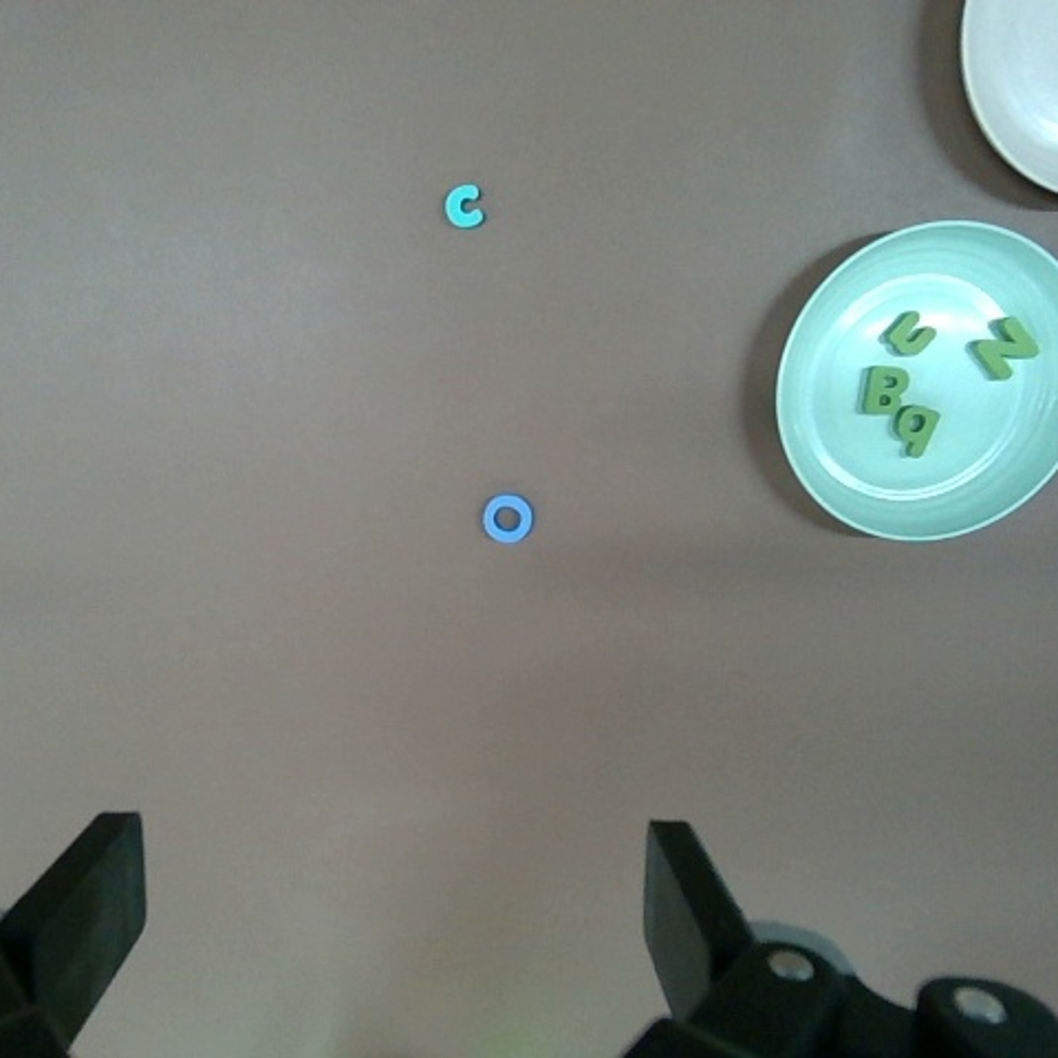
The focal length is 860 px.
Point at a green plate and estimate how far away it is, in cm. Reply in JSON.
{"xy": [920, 435], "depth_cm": 55.4}
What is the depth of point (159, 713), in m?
0.624
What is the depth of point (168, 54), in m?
0.523
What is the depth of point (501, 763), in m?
0.626
